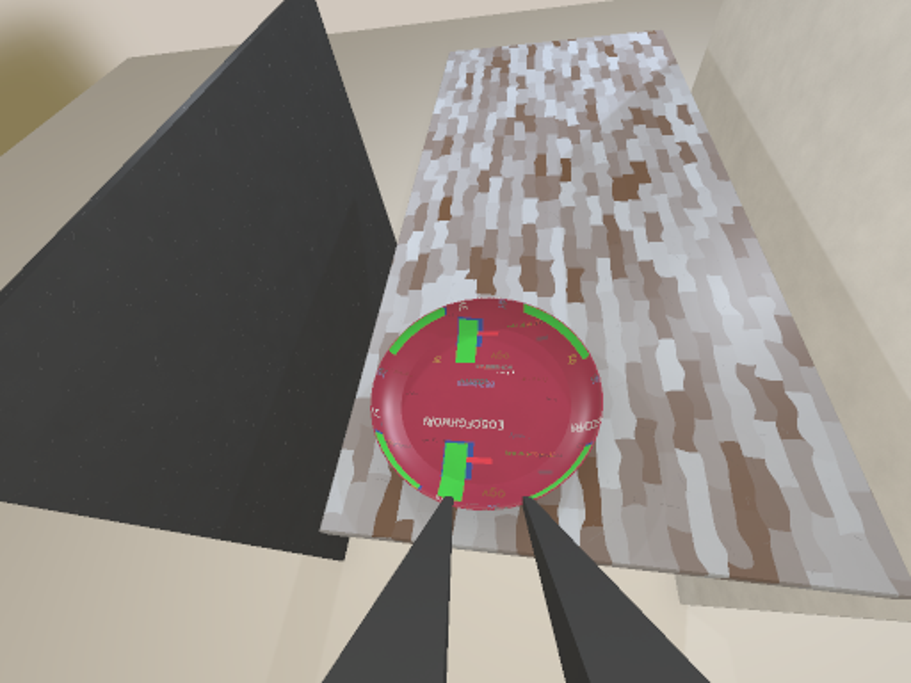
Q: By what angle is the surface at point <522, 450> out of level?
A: Approx. 0°
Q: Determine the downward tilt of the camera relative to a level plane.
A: Approx. 56°
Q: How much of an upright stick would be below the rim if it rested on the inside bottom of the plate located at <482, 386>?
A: Approx. 28 mm
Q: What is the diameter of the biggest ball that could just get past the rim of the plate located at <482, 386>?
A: Approx. 266 mm
